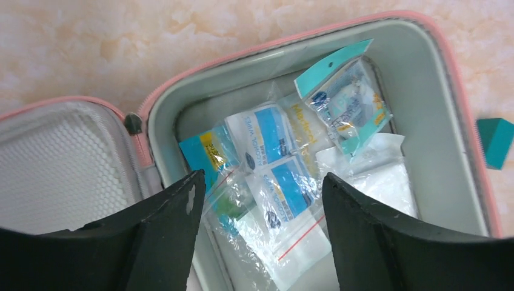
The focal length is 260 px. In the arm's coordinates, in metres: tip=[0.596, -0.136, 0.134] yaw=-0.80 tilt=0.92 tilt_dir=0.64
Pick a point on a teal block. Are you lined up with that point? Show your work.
Teal block: at (495, 127)
Where the gripper would land if lowered vertically: (248, 172)
Error right in the image ~ 0.260 m
Error up in the image ~ 0.043 m
Image right, in the arm's axes = (cos(yaw), sin(yaw)) = (cos(-0.80), sin(-0.80)) = (0.697, -0.717)
Image up, in the arm's axes = (-sin(yaw), cos(yaw)) = (0.717, 0.697)
Move = error right * image right + error up * image up = 0.260 * (0.697, -0.717) + 0.043 * (0.717, 0.697) = (0.212, -0.156) m
Goal = tip + move = (0.596, -0.136) + (0.212, -0.156) = (0.808, -0.292) m
Length of the move = sqrt(0.212**2 + (-0.156)**2) = 0.263 m
Lined up (within 0.02 m)? 0.263 >= 0.02, so no
